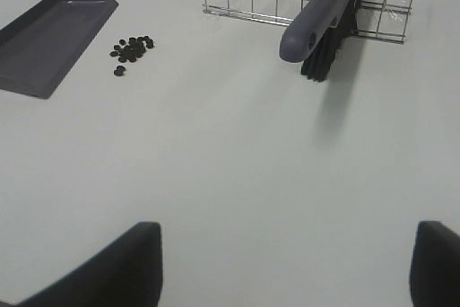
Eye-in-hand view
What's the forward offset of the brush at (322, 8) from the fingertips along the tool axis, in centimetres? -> 37.3 centimetres.
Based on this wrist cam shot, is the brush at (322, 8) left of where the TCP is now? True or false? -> False.
